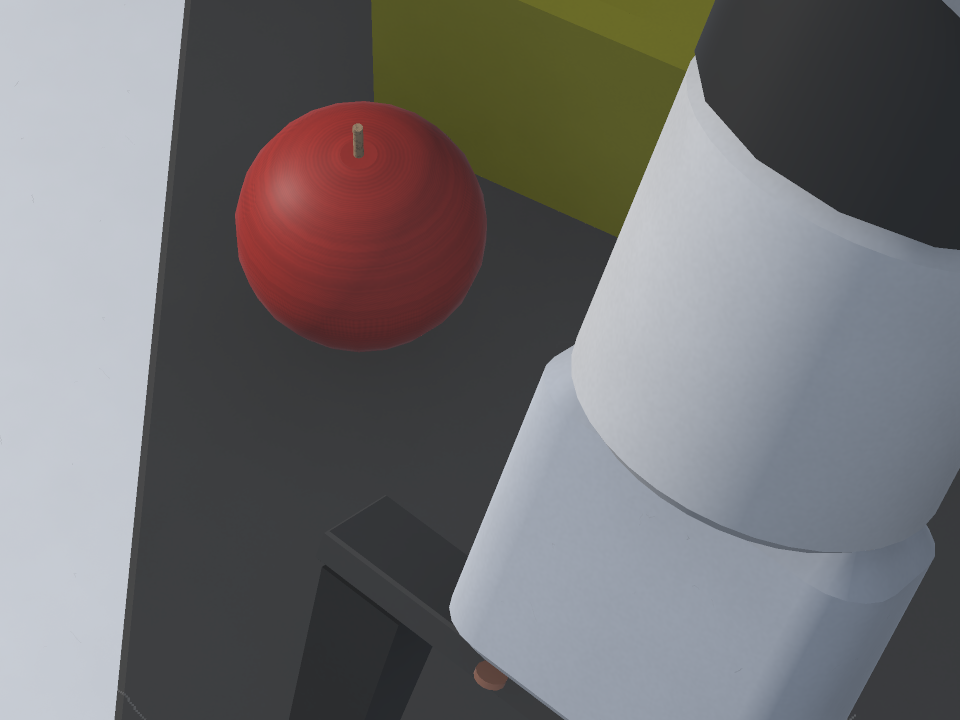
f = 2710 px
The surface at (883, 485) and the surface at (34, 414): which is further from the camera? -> The surface at (34, 414).
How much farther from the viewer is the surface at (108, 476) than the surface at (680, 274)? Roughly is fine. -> 1.21 meters.
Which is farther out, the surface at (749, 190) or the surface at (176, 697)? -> The surface at (176, 697).
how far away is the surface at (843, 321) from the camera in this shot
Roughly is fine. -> 0.33 meters.
